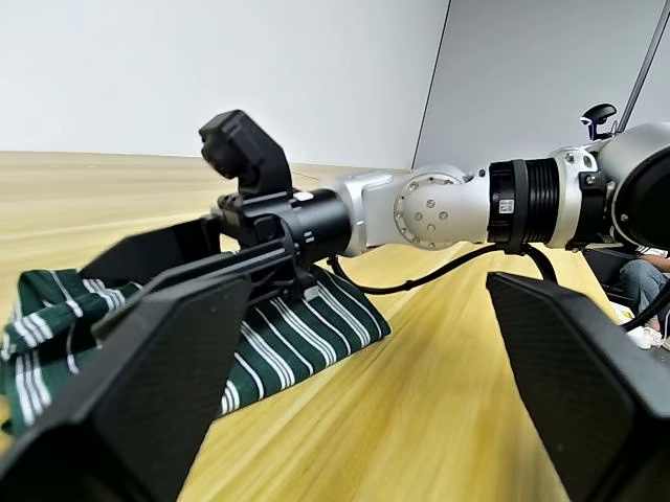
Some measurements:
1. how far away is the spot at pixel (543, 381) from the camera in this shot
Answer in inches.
2.7 in, roughly.
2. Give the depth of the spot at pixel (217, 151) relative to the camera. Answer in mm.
It's roughly 174 mm from the lens.
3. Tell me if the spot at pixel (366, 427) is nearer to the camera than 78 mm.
nope
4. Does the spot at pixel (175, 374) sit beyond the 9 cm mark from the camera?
nope
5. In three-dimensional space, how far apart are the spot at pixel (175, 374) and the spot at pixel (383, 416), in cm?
It comes to 17.0 cm.
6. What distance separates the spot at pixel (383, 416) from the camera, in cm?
Close to 20.1 cm.
